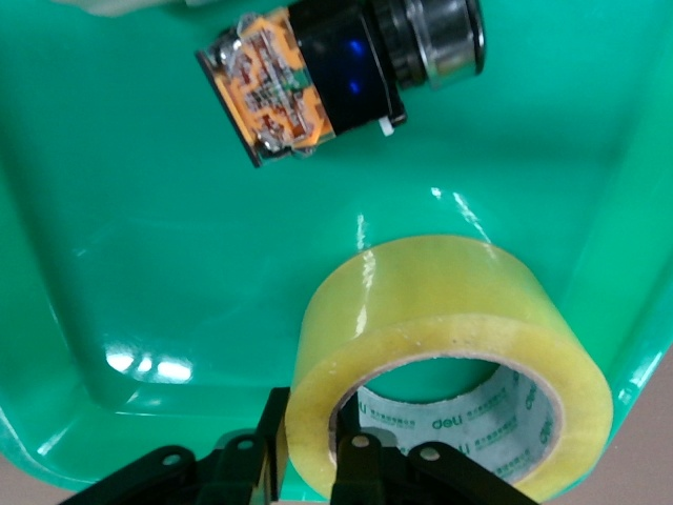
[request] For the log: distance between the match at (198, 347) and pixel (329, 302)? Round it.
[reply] Match not found.
